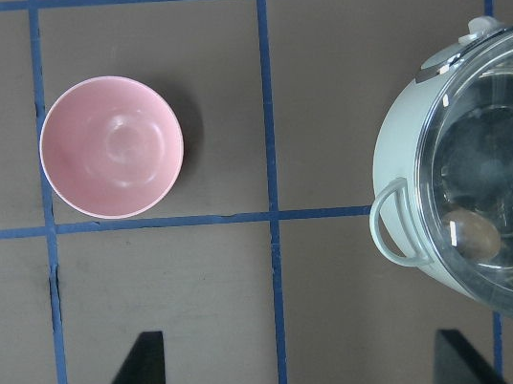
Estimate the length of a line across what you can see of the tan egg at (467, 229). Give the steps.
Real size ≈ 5.7 cm
Edge pixels: (450, 212), (494, 256)
Size in the image = √((494 - 450)² + (256 - 212)²) = 62 px
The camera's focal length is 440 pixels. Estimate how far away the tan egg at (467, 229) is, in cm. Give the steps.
Depth = focal length × real size / size in the image = 440 × 5.7 / 62 = 40.5 cm
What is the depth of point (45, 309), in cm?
47.9
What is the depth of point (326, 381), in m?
0.487
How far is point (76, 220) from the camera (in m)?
0.474
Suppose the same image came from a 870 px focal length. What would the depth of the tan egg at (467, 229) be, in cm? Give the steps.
Depth = focal length × real size / size in the image = 870 × 5.7 / 62 = 80.0 cm
